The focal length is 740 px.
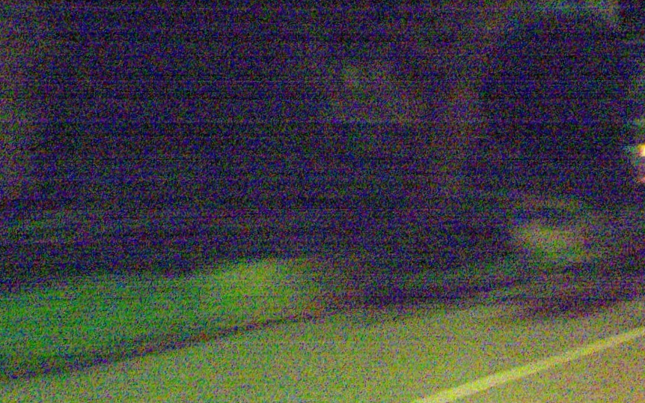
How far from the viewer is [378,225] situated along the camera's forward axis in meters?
9.67

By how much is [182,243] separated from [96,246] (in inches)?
38.0

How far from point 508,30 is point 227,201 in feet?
47.7

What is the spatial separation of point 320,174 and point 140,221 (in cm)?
619

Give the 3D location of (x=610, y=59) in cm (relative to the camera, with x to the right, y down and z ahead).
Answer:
(814, -385, 2055)

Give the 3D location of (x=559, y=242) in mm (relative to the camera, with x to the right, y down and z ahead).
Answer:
(2513, 413, 7917)

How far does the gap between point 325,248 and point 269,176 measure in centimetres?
409

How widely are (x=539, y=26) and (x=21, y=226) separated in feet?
49.7

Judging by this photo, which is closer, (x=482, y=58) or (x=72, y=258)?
(x=72, y=258)

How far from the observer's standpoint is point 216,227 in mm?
9904

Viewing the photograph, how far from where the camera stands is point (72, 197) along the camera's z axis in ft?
41.7

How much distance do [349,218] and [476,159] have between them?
12.7m

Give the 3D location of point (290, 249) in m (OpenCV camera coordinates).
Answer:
(-0.35, 0.49, 8.24)

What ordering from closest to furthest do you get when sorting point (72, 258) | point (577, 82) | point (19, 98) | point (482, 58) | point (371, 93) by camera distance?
point (72, 258), point (19, 98), point (577, 82), point (482, 58), point (371, 93)

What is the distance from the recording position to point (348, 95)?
2542cm

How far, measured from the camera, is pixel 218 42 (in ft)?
37.9

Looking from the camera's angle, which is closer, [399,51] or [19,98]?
[399,51]

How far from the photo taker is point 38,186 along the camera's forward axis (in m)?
13.2

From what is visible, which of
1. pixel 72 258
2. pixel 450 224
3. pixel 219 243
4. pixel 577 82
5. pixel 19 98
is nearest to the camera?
pixel 72 258

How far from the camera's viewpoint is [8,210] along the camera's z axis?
1123 cm

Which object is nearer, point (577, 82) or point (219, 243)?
point (219, 243)

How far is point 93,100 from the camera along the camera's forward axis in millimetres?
10500

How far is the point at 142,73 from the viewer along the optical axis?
10.6 m
